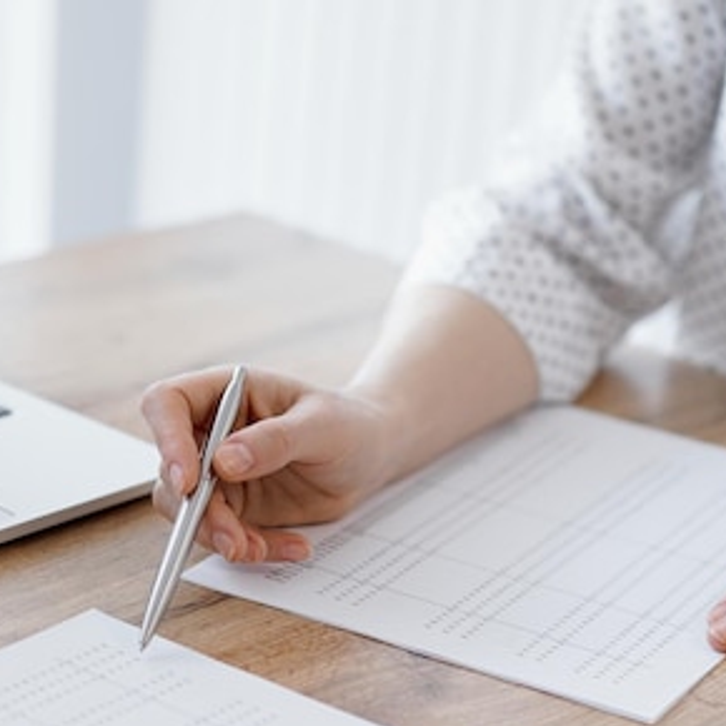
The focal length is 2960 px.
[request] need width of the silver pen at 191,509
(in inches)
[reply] 0.4 in
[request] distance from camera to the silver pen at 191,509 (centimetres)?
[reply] 127.0 cm
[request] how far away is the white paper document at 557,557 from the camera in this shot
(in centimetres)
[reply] 132.3 cm
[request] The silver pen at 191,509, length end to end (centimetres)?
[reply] 12.7 cm
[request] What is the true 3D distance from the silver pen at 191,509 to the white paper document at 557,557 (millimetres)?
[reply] 171 mm
